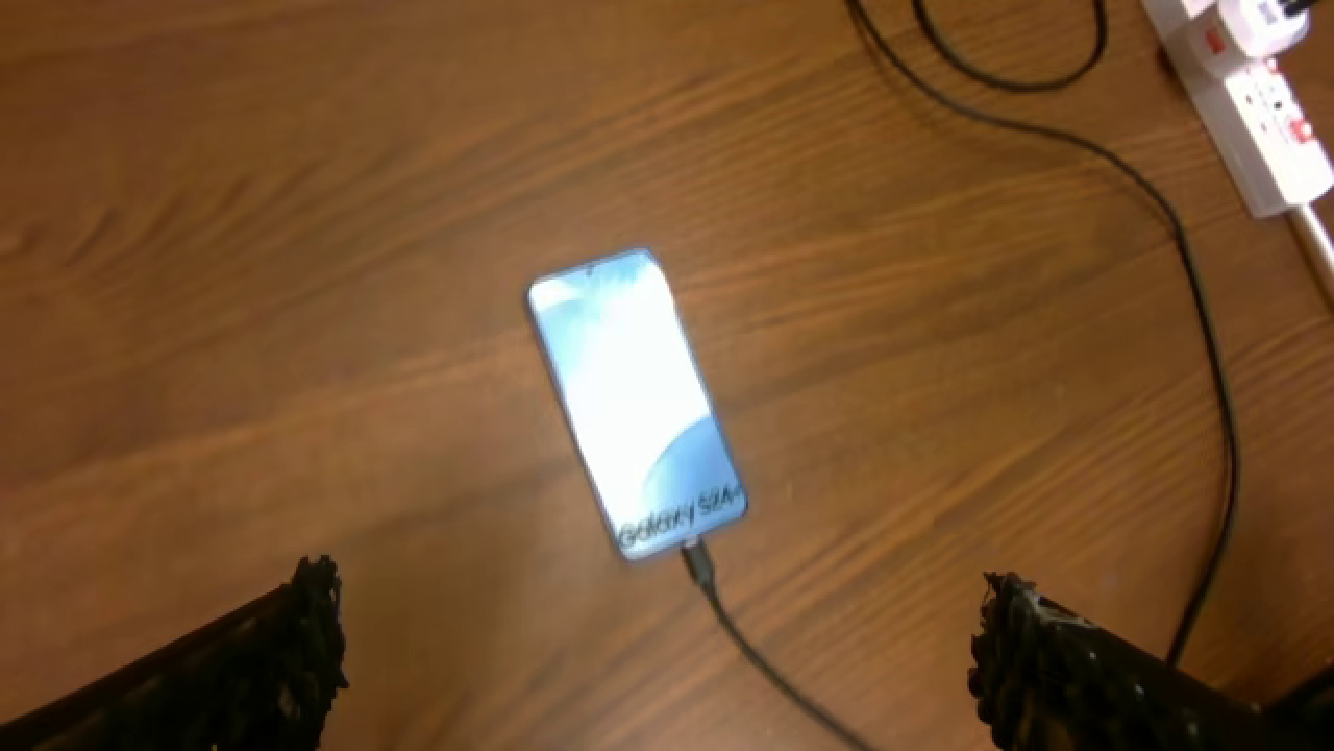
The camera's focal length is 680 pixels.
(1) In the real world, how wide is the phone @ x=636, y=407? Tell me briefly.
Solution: Measured across, the phone @ x=636, y=407 comes to 74 mm.
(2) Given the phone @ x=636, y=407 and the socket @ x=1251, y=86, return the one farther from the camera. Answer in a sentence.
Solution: Between the phone @ x=636, y=407 and the socket @ x=1251, y=86, the greater distance from the camera belongs to the socket.
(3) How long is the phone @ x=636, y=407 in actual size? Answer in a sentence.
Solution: In the real world, the longest dimension of the phone @ x=636, y=407 is about 157 mm.
